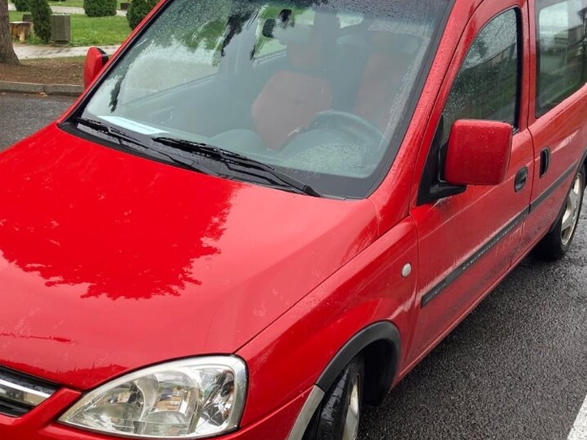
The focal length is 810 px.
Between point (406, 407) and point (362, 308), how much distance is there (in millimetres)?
1305

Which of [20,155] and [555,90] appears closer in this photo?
[20,155]

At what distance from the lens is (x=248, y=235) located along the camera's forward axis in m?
2.68

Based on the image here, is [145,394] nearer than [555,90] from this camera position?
Yes

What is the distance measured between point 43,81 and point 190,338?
970 centimetres

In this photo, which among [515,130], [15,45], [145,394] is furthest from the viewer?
[15,45]

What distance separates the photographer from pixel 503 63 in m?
3.75

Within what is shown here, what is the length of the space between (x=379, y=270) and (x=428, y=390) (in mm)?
1406

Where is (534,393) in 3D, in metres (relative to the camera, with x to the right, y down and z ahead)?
(1.21, 0.87, 4.08)

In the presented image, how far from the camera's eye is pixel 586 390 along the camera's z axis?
13.6 feet

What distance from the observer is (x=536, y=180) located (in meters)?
4.30

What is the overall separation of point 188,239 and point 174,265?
151mm

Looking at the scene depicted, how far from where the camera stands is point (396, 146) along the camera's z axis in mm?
3064

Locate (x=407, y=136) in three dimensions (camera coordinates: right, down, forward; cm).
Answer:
(43, -32, 308)

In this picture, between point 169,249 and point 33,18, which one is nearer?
point 169,249

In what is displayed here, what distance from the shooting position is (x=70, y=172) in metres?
3.10

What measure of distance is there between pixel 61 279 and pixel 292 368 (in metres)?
0.75

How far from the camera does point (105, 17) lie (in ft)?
107

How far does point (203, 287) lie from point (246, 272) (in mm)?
151

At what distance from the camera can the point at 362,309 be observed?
275 cm

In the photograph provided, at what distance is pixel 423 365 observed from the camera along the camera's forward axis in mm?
4264

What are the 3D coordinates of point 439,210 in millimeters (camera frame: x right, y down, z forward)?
(580, -39, 3234)

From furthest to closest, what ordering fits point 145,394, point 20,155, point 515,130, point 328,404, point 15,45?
point 15,45 → point 515,130 → point 20,155 → point 328,404 → point 145,394
